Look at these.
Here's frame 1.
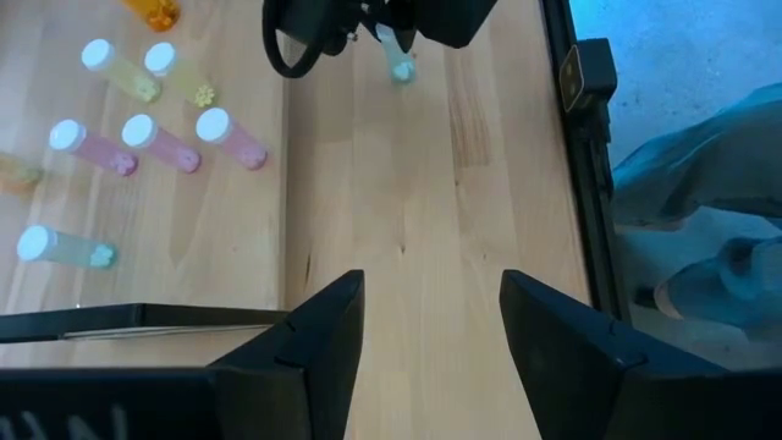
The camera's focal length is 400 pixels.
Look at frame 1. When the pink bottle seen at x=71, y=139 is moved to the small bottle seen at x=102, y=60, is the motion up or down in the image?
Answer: up
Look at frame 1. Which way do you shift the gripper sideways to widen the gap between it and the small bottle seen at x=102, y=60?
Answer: right
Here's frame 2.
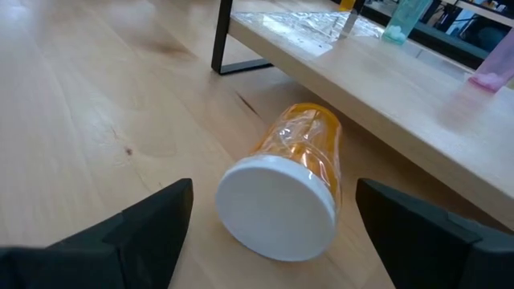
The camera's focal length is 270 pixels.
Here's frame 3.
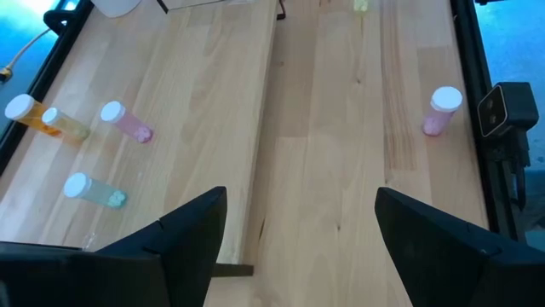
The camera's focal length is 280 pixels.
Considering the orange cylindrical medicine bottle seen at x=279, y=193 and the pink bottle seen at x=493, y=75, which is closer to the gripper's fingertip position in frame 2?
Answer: the orange cylindrical medicine bottle
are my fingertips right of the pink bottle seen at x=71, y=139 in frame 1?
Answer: yes
